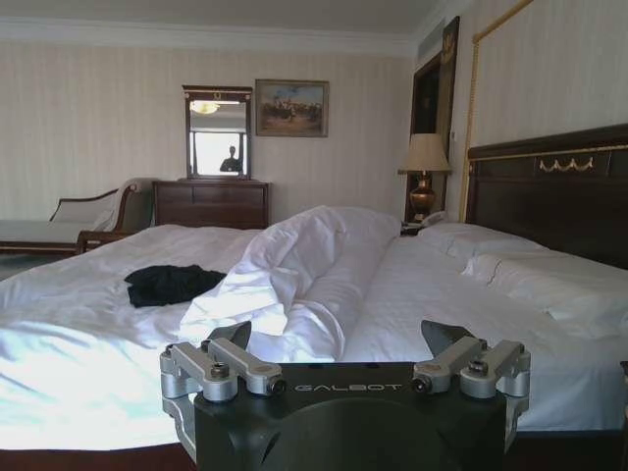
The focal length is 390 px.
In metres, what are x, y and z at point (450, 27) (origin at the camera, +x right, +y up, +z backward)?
(1.112, 1.755, -3.165)

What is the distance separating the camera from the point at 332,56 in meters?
4.19

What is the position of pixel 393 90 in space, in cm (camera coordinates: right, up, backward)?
(86.5, 166.4, -427.7)

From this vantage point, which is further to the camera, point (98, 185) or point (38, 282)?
point (98, 185)

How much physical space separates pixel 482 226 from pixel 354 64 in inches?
100.90

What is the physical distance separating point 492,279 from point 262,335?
105.4 centimetres

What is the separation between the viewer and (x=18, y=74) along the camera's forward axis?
406.2cm

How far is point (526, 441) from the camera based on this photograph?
3.097 ft

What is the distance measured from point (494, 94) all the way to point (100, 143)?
154.50 inches

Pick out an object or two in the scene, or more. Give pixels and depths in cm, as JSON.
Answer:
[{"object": "bunched white duvet", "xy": [295, 274], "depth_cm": 86.1}, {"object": "clothes", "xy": [172, 285], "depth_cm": 108.5}]

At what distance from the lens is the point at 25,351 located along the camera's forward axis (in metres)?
0.82

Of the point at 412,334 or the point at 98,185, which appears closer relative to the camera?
the point at 412,334

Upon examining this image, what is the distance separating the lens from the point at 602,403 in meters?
0.93

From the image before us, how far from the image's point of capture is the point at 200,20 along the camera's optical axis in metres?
3.88

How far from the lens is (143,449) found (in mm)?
813

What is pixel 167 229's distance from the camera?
231.3 centimetres

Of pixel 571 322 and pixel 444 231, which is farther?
pixel 444 231

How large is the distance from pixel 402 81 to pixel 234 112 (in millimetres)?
1888
